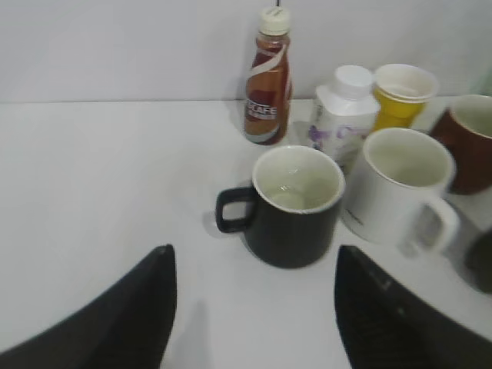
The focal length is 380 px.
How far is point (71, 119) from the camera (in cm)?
51.5
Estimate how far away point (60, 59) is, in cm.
49.3
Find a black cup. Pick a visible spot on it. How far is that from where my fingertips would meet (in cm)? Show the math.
Where the fingertips would meet: pixel (253, 271), depth ≈ 12.0 cm
Black cup: pixel (294, 195), depth ≈ 39.6 cm
Forward = object depth - fingertip depth = 39.6 - 12.0 = 27.6 cm
Right of the fingertips ≈ 4.9 cm
Down from the fingertips ≈ -0.7 cm
Distance = sqrt(forward^2 + right^2 + down^2) = sqrt(27.6^2 + 4.9^2 + (-0.7)^2) = 28.0 cm
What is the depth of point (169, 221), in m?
0.396
